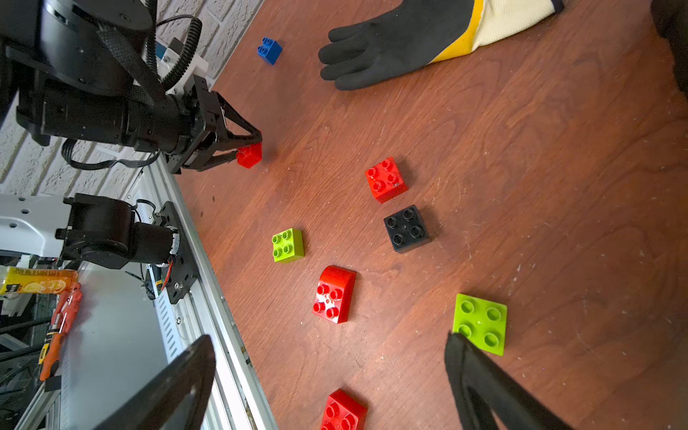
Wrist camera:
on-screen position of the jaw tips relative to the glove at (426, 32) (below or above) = Below
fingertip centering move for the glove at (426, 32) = Right 9.7cm, then up 13.2cm
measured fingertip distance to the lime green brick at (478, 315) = 13.2cm
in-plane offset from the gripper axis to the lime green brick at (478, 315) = Right 10.4cm, then down 5.2cm
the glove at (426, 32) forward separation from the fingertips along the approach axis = 24.4cm
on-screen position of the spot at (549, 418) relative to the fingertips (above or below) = Below
